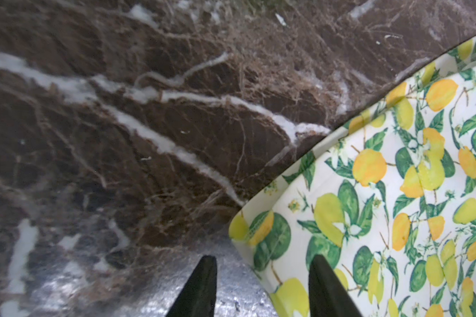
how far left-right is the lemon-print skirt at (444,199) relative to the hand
Should be 129 millimetres to the right.
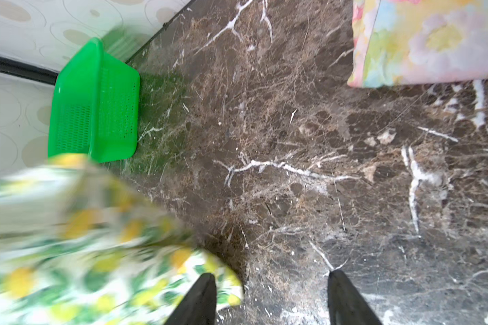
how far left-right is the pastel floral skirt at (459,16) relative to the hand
Should be 141 millimetres to the right.
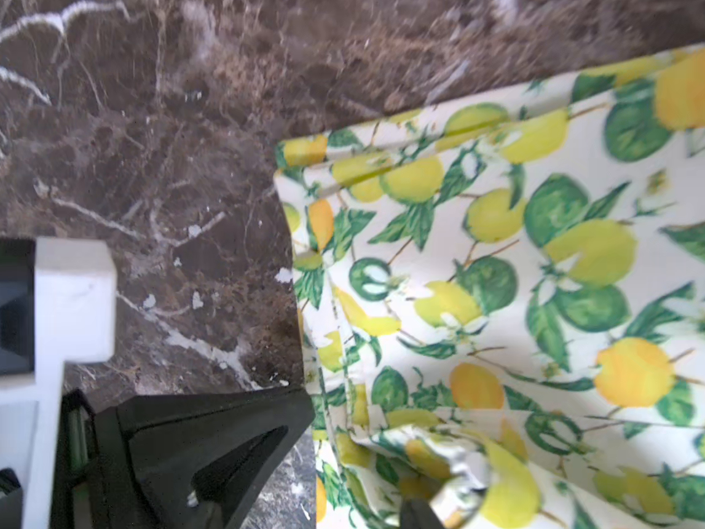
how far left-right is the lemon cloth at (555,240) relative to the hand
Should be 89 millimetres to the right.
